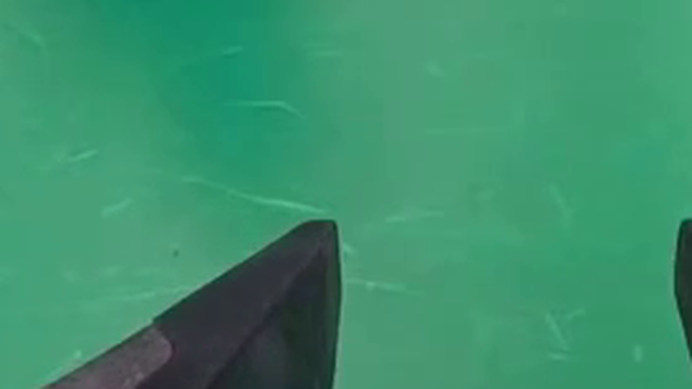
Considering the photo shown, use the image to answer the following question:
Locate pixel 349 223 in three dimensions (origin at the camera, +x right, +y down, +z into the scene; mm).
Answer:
(1, 7, 199)

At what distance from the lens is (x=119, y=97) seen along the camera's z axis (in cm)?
23.2

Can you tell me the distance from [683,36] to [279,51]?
0.114m

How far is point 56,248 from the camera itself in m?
0.206

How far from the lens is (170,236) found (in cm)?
20.4

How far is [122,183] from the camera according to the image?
0.215 metres

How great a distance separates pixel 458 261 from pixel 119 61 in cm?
11.6

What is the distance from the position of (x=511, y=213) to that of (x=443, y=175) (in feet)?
0.065

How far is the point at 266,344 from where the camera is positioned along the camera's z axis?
3.04 inches

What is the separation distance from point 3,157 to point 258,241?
76 mm

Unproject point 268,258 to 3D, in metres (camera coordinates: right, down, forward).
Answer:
(-0.008, 0.007, 0.095)

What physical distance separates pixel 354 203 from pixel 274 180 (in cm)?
2.2

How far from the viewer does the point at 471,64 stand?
8.75 inches

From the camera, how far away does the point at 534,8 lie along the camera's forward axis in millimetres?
231

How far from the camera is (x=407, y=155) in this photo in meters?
0.208

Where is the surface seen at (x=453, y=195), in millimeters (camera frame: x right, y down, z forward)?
(27, 0, 200)

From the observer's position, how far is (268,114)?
0.221 meters
